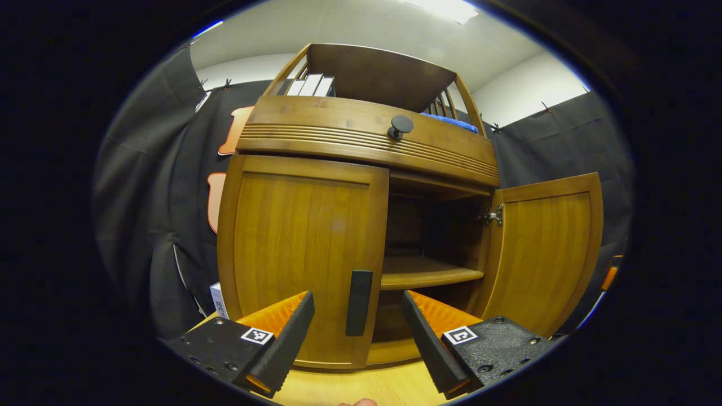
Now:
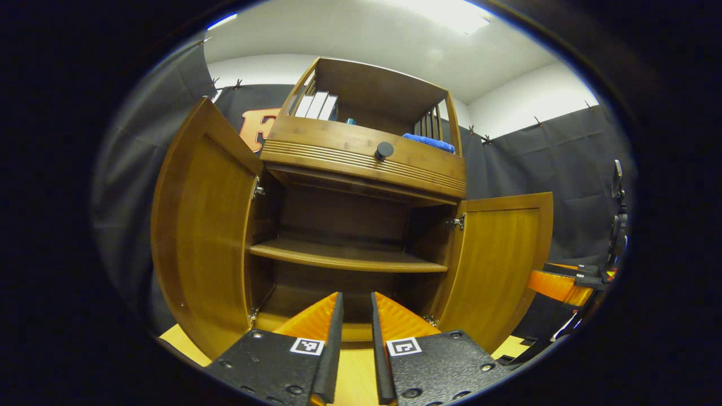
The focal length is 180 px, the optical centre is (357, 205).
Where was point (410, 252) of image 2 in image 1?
[432, 255]
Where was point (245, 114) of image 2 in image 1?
[234, 112]
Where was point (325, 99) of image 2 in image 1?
[319, 80]
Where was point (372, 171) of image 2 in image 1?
[387, 153]
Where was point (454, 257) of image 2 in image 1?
[492, 259]
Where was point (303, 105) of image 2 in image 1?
[294, 89]
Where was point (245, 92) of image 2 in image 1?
[235, 91]
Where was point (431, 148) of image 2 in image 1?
[454, 127]
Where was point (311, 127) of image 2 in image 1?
[302, 104]
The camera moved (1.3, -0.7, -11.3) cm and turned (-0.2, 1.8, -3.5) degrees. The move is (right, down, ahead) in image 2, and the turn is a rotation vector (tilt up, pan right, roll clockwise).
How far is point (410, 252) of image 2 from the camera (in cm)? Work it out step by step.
Same point in image 1: (432, 255)
Lens distortion: too large to triangulate
Depth ≈ 68.4 cm
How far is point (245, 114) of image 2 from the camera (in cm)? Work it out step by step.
Same point in image 1: (234, 112)
Lens distortion: too large to triangulate
Depth ≈ 72.4 cm
